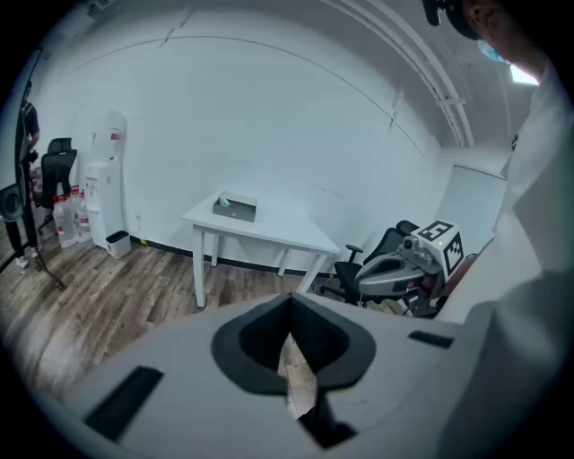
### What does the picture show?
A wide-angle view of a white-walled room with a wood-look floor, a white table holding an open box, a water dispenser, office chairs and a gripper device with black-and-white markers.

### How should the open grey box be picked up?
Grip it by one of its side walls and keep it level so nothing inside falls out.

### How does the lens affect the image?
Strong fisheye distortion with dark corners.

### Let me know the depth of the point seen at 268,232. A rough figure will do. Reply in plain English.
Roughly 675 mm from the viewpoint.

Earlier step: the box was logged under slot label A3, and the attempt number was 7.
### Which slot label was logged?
A3

